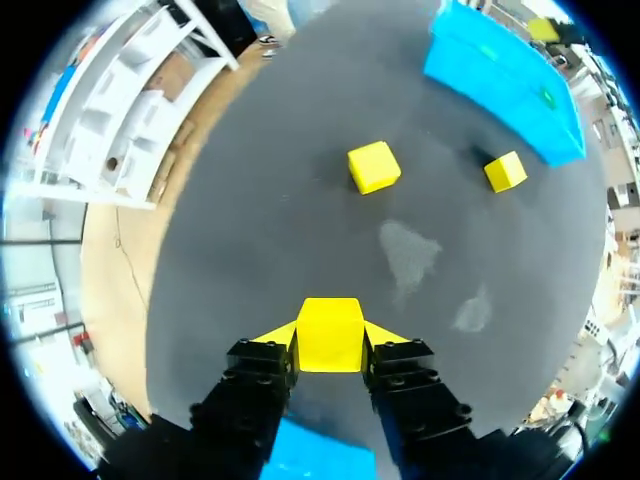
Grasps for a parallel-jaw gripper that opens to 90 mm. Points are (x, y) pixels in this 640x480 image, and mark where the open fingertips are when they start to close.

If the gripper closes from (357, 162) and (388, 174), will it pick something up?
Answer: No

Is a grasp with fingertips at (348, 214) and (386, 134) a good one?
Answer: Yes

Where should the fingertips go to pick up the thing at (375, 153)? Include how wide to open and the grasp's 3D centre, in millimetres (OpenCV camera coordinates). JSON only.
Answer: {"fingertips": [[342, 183], [399, 162]], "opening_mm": 55, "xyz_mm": [36, -63, 173]}

